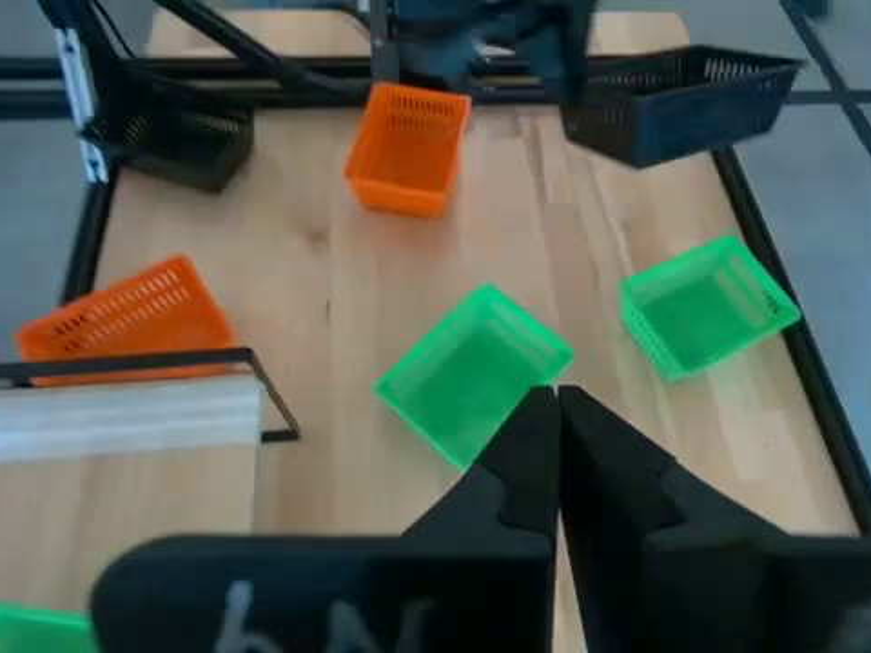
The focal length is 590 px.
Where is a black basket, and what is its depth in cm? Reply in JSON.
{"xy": [182, 138], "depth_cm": 68.4}
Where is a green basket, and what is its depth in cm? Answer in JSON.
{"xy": [706, 302], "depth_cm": 64.5}
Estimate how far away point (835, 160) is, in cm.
224.2
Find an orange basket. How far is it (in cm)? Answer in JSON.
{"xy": [403, 156], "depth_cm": 70.9}
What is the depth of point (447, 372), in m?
0.578
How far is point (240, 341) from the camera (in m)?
0.575
